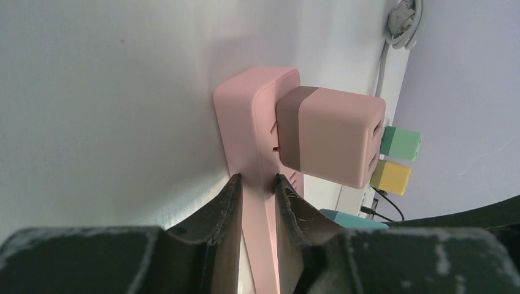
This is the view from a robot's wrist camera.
Question: lateral delta fingertips to the pink power strip at x=246, y=96
Answer: left by 0.005 metres

Question: How far does the hand need to go straight ahead to be even with the pink power strip at x=246, y=96?
Answer: 0.011 metres

